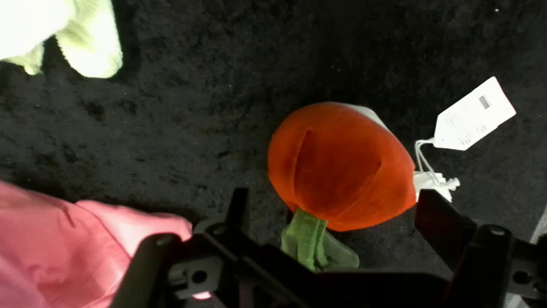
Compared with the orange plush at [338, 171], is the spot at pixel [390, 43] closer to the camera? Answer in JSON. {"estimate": false}
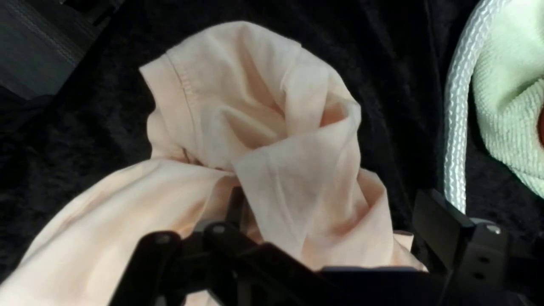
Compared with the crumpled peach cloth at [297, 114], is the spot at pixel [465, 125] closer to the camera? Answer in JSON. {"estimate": false}
